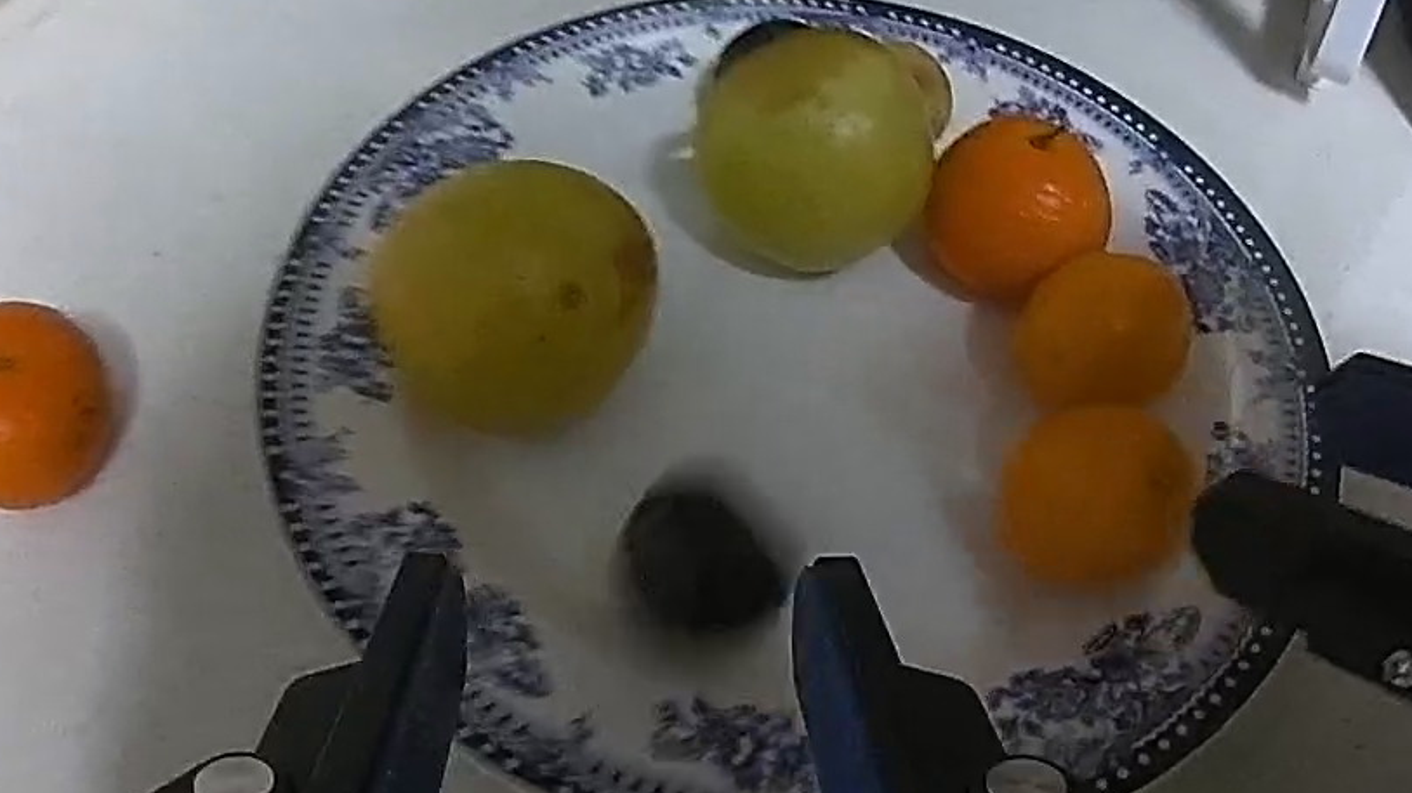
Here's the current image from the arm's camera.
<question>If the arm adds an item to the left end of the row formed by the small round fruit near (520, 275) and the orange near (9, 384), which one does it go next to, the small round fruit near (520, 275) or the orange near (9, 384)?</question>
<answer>the orange</answer>
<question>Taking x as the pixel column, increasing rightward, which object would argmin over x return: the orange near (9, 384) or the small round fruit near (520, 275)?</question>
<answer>the orange</answer>
